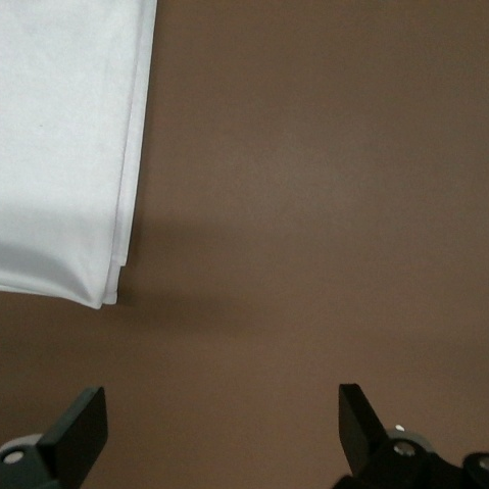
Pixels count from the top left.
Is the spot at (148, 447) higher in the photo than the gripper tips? No.
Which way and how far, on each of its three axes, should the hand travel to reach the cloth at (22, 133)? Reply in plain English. 192 millimetres left, 139 millimetres up and 209 millimetres forward, relative to the hand.
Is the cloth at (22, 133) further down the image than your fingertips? No.
